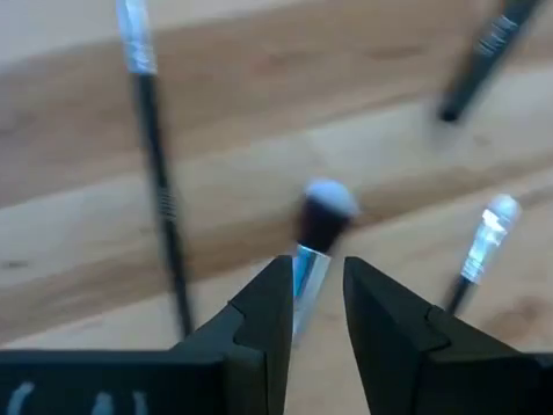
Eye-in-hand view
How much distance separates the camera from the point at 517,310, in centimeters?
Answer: About 16.7 centimeters.
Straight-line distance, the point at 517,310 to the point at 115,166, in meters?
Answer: They're about 0.181 meters apart.
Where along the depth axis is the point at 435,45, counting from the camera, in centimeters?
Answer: The camera is 14.2 centimeters from the point at 435,45.
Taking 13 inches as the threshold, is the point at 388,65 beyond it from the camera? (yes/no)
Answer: No.
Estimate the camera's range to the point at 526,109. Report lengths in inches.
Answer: Roughly 6.0 inches.
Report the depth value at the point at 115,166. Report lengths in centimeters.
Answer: I'd estimate 12.9 centimeters.
